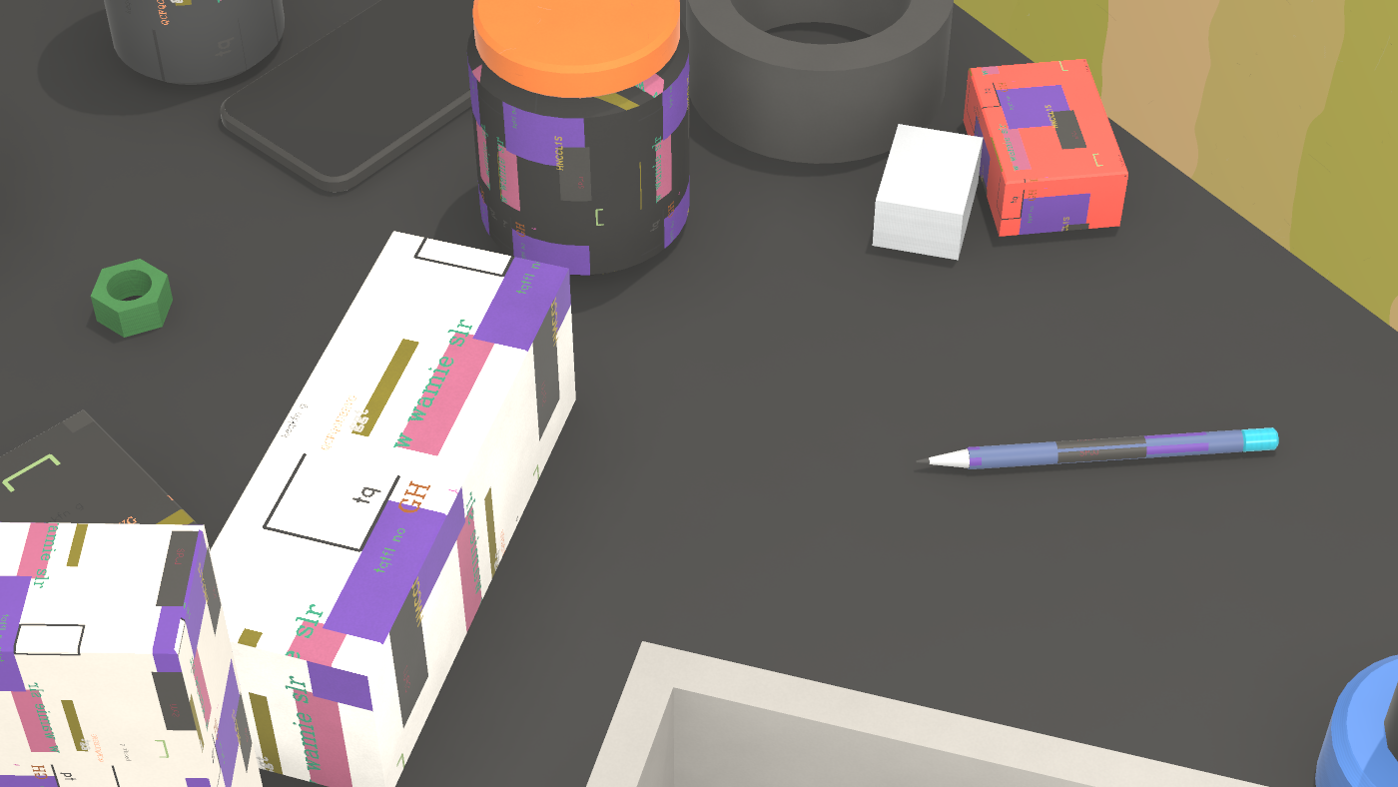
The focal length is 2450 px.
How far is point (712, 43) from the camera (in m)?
0.98
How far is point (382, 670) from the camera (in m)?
0.75
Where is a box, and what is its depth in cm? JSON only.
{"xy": [391, 504], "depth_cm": 78.0}
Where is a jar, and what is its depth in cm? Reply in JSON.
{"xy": [581, 129], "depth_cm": 89.0}
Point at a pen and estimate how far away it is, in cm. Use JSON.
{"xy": [1108, 448], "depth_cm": 87.9}
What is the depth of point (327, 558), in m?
0.77
